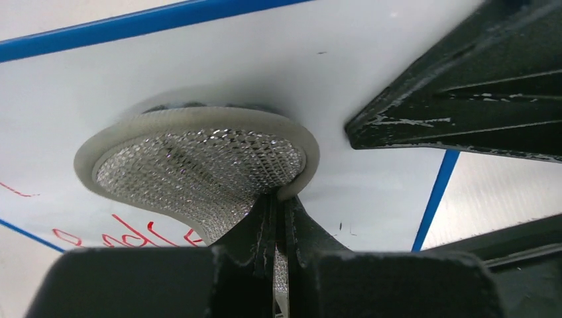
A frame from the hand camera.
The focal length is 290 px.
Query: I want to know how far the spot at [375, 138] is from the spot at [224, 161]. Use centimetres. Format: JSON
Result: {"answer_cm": 7}
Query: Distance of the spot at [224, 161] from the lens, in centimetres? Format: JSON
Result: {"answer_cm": 12}
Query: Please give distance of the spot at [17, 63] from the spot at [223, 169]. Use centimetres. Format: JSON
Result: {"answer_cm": 8}
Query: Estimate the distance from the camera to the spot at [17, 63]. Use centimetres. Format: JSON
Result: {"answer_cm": 10}
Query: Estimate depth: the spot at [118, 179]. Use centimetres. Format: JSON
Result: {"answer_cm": 12}
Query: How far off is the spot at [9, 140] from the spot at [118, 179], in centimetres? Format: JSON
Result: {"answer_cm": 6}
